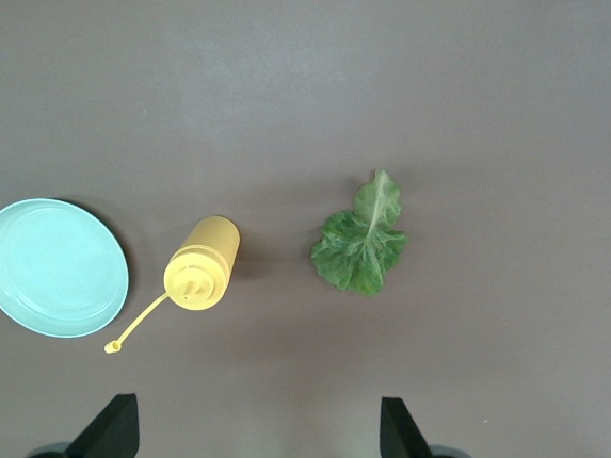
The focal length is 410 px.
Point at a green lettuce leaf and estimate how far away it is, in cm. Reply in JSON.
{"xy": [359, 245], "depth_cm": 55.2}
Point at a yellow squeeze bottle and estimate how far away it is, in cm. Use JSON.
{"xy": [198, 268], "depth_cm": 40.0}
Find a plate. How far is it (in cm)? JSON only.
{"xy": [51, 263], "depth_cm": 56.6}
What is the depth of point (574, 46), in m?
0.489
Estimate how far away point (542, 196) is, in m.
0.547
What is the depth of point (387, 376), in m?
0.634
